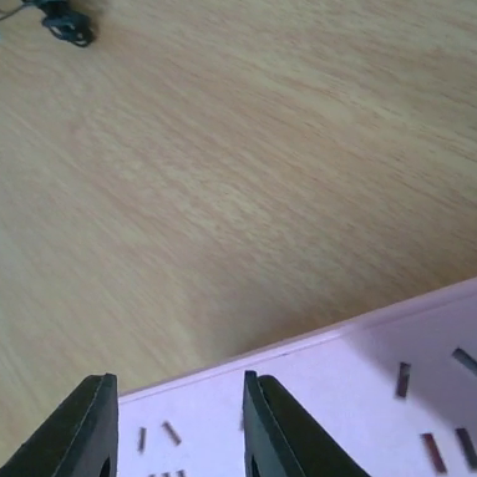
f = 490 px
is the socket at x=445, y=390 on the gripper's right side Yes.
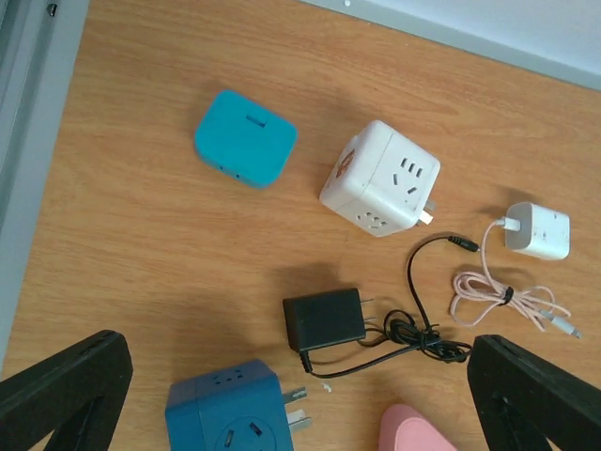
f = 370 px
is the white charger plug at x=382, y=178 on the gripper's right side Yes.
